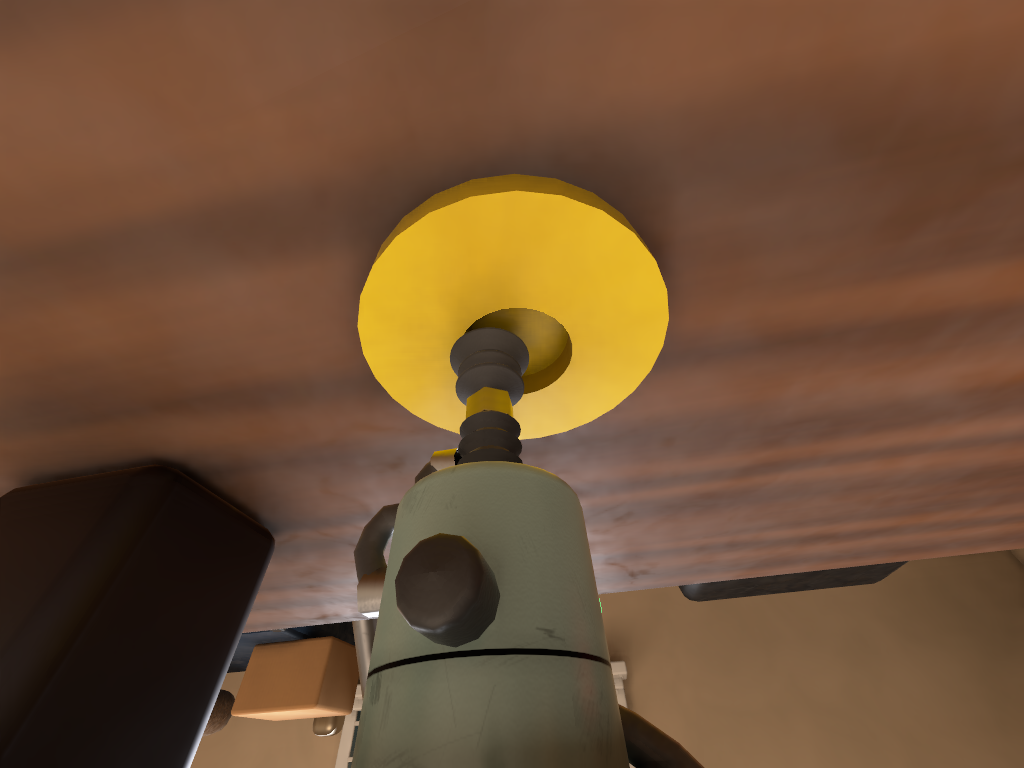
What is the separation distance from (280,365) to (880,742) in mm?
2543

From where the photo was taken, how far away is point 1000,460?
8.22 inches

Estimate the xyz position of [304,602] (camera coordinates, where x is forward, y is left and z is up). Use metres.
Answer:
(0.326, 0.175, -0.185)

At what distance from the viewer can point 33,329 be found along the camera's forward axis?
0.124m

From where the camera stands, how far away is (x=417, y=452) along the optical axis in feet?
0.593

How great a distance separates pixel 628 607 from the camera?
2035mm

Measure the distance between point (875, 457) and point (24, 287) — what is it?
0.351m

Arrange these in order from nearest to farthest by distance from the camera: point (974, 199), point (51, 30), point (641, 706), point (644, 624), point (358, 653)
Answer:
point (51, 30) → point (974, 199) → point (358, 653) → point (641, 706) → point (644, 624)

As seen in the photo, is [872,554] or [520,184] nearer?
[520,184]

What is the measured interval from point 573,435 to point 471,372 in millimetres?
85

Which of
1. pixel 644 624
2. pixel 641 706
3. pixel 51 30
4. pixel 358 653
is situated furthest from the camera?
pixel 644 624

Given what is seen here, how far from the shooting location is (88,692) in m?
0.131

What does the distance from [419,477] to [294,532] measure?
191mm

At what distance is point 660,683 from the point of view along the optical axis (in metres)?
1.799

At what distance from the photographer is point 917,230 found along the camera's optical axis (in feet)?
0.372

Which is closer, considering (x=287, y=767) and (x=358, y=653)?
(x=358, y=653)

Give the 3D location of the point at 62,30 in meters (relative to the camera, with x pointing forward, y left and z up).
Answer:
(0.076, 0.089, 0.070)

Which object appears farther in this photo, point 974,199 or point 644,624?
point 644,624

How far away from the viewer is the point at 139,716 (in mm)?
144

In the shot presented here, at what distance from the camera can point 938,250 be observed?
11.8 cm

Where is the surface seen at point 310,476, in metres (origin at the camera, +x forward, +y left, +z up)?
(0.191, 0.100, -0.046)

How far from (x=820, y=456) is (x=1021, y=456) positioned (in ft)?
0.377

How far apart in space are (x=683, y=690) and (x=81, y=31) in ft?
7.891
